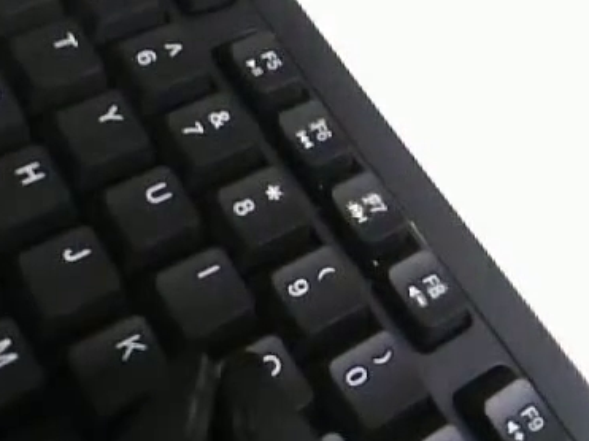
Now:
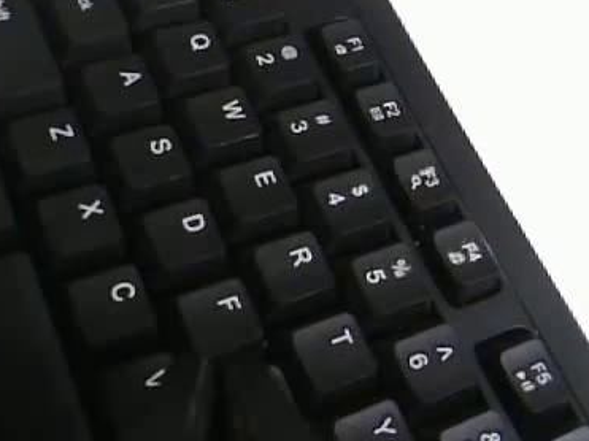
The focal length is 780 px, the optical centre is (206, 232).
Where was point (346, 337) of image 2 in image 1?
[71, 42]
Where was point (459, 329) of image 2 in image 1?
[194, 36]
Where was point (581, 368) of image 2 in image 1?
[317, 60]
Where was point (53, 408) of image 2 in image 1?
out of view
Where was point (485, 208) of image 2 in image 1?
out of view
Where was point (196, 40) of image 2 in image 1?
out of view
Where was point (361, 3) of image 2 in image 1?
out of view
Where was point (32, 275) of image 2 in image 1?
out of view
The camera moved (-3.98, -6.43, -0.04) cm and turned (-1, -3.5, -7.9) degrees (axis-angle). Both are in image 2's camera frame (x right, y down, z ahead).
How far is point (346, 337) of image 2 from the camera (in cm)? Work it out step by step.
Match in image 1: (71, 42)
Lens distortion: small
With the camera's turn undone = (71, 42) rotated by (1, 3.5, 7.9) degrees = (147, 16)
Parallax in y = 16 - 337 = -321 px
Pixels from centre = 16 - 232 = -216 px
Depth = (focal length * move down - pixels from centre * move ahead) / parallax = (780 * (-6.43) - (-216) * (-0.04)) / (-321) = (-5015.4 - 8.64) / (-321) = -5024.04 / (-321) = 15.7 cm
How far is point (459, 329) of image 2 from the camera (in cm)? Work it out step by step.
Match in image 1: (194, 36)
Lens distortion: small
With the camera's turn undone = (194, 36) rotated by (1, 3.5, 7.9) degrees = (270, 25)
Parallax in y = 25 - 329 = -304 px
Pixels from centre = 25 - 232 = -207 px
Depth = (focal length * move down - pixels from centre * move ahead) / parallax = (780 * (-6.43) - (-207) * (-0.04)) / (-304) = (-5015.4 - 8.28) / (-304) = -5023.68 / (-304) = 16.5 cm
